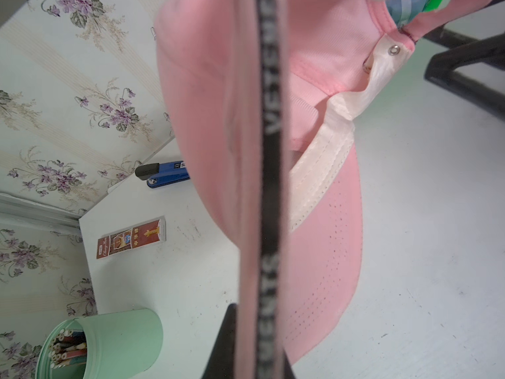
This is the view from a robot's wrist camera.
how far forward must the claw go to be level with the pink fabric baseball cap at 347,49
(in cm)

14.2 centimetres or so.

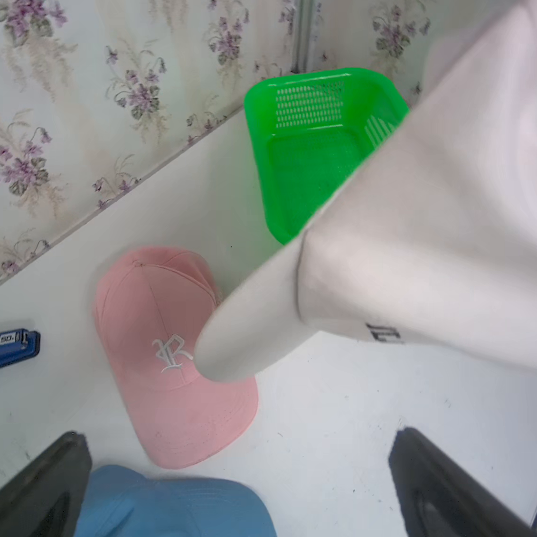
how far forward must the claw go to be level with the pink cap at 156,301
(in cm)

24.7 centimetres or so.

